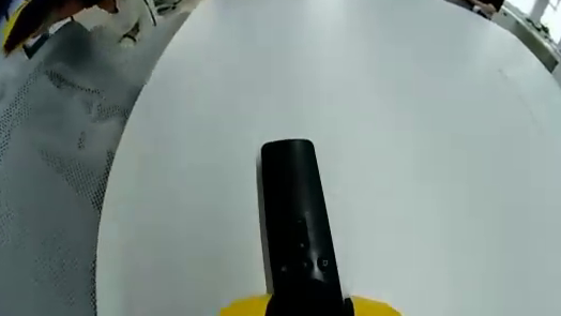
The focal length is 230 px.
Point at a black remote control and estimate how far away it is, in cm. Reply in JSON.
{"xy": [309, 303], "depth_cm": 10.5}
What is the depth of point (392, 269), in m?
0.135
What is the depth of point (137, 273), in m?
0.125
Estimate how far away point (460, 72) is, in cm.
23.8
